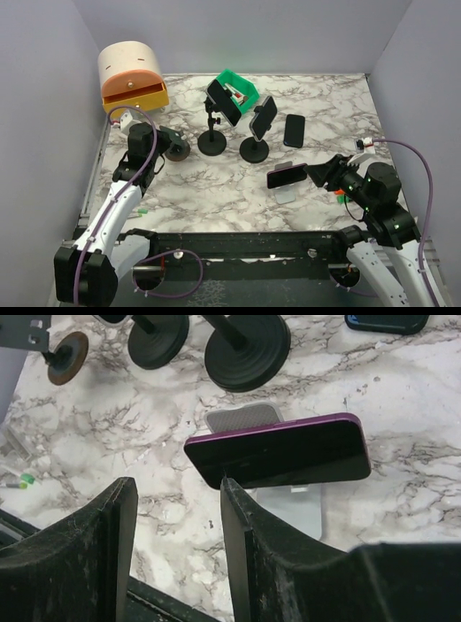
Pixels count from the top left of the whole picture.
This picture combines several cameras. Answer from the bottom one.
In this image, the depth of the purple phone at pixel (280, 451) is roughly 28.0 cm.
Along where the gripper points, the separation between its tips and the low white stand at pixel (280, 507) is 9.3 cm.
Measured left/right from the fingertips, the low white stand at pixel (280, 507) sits 9.8 cm right.
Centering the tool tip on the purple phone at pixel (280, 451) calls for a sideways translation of 7.9 cm right.
